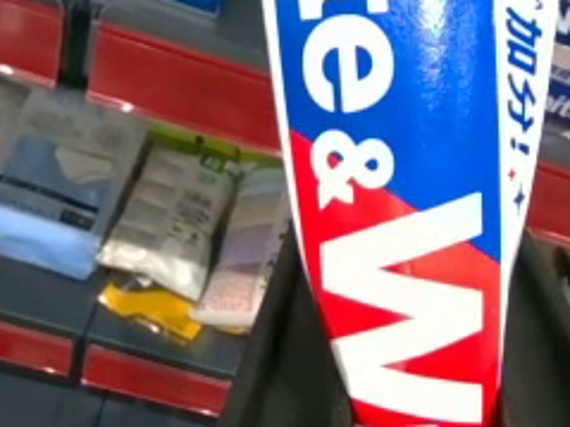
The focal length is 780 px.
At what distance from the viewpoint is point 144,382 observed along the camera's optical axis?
73.7cm

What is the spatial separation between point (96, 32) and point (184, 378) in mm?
426

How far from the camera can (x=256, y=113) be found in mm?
390

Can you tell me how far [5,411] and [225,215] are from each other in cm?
47.2

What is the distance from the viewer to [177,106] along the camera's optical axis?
39.1cm

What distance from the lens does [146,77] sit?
0.386 m

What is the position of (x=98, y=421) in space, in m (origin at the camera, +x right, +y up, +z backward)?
(-0.254, -0.281, -1.063)

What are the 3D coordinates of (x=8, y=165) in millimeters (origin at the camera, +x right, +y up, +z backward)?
(-261, 43, -754)

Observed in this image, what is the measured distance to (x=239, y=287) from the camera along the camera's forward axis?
0.727m

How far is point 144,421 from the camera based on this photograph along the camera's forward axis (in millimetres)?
1071

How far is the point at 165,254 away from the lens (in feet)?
2.442

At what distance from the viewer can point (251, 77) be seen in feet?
1.250

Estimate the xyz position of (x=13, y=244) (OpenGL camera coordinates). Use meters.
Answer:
(-0.253, -0.030, -0.741)

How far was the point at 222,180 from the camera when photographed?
0.816 m
